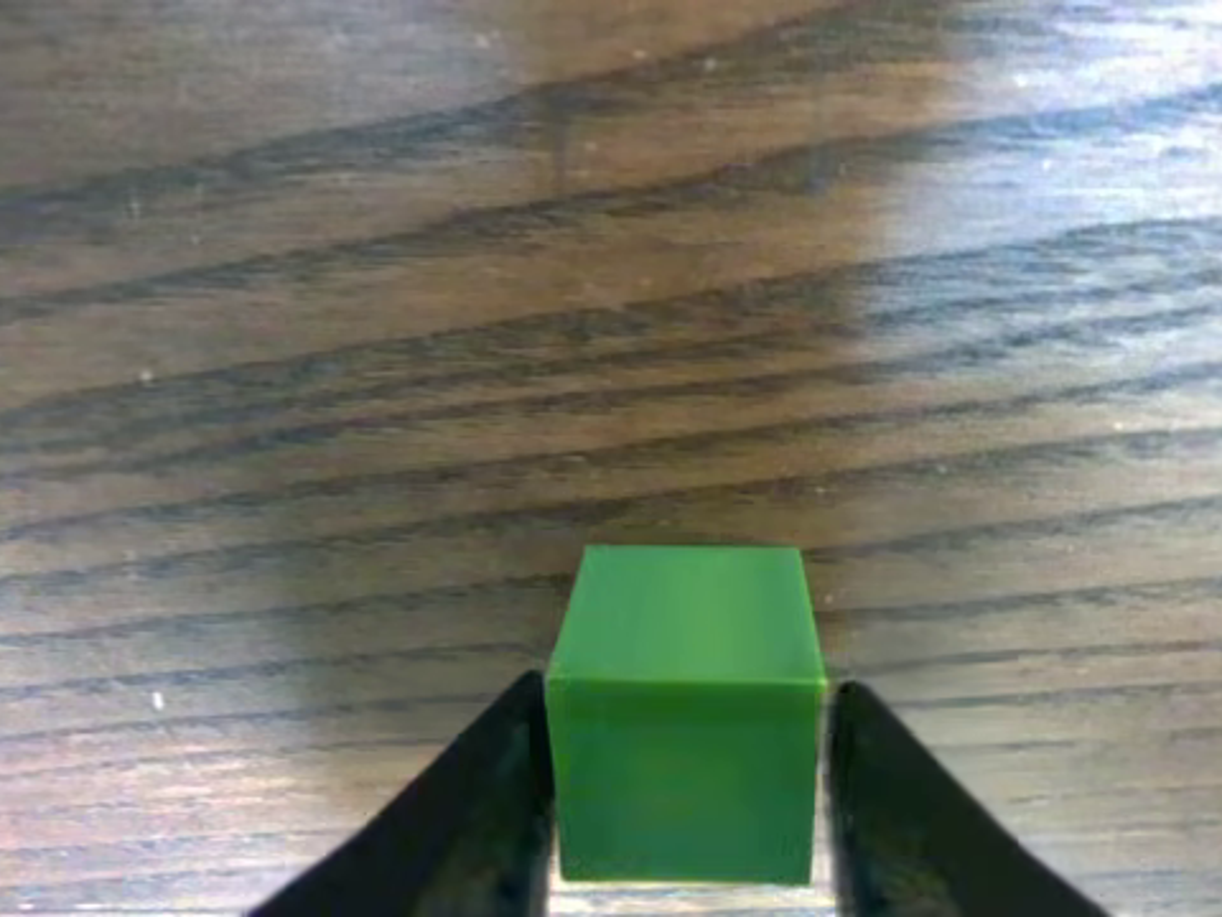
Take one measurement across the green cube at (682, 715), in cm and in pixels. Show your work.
True size ≈ 2.5 cm
Edges: (548, 715), (818, 715)
Apparent size = 818 - 548 = 270 px
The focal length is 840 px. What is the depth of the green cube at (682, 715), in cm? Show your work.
Distance from the camera = focal length · true size / apparent size = 840 · 2.5 / 270 = 7.8 cm
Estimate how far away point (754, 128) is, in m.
0.083
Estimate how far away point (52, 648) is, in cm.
10.8
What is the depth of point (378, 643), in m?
0.107
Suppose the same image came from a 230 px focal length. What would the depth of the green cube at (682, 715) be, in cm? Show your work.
Distance from the camera = focal length · true size / apparent size = 230 · 2.5 / 270 = 2.1 cm
